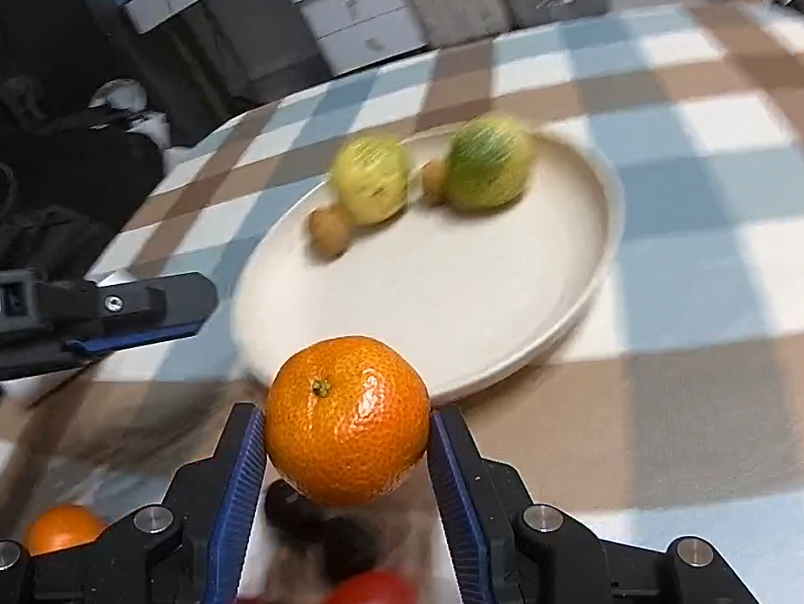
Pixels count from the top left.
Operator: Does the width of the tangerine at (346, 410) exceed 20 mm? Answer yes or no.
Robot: yes
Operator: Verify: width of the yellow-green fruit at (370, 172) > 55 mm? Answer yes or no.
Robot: no
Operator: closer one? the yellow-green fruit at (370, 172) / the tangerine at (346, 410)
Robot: the tangerine
